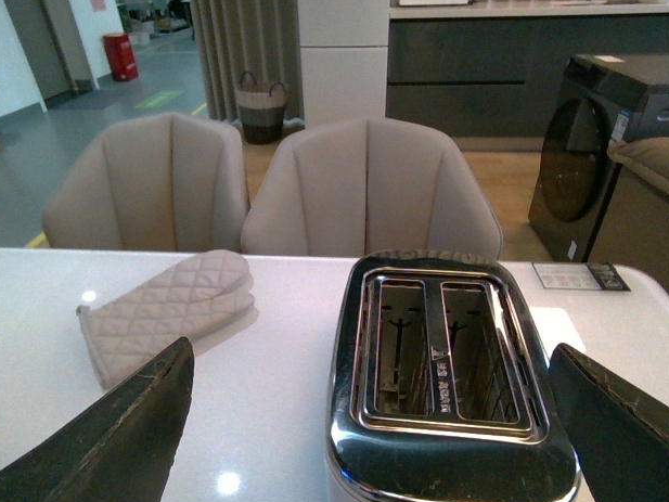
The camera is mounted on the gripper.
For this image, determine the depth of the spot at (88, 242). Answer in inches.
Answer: 37.4 inches
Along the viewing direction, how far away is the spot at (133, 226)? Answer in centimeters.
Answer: 99.0 centimeters
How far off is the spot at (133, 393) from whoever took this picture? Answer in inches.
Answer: 3.0 inches
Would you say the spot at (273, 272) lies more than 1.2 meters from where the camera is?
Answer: No
